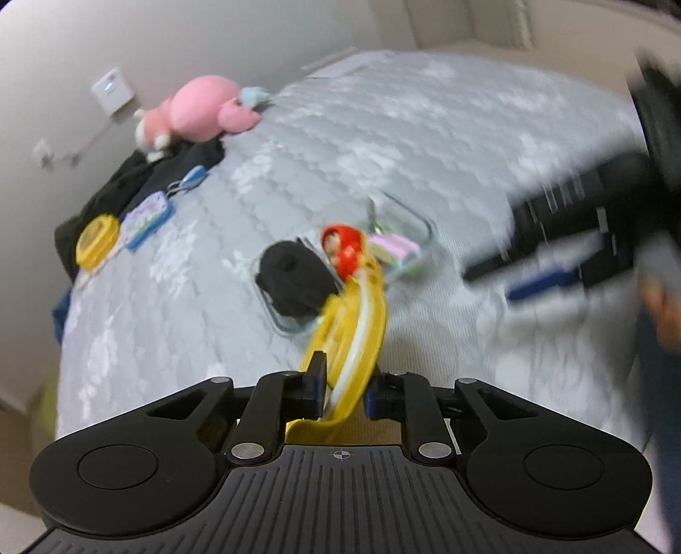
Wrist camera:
1. Would you say the spot at pixel (550, 274) lies more than 10 cm from where the camera is? Answer yes or no.
Yes
2. I'd like to know the distance between the spot at pixel (474, 235) and the spot at pixel (429, 531). Use cm. A rough figure will do.
It's about 36 cm.
3. What's the depth to the spot at pixel (238, 471) (cm)? A rough figure will do.
Roughly 5 cm.
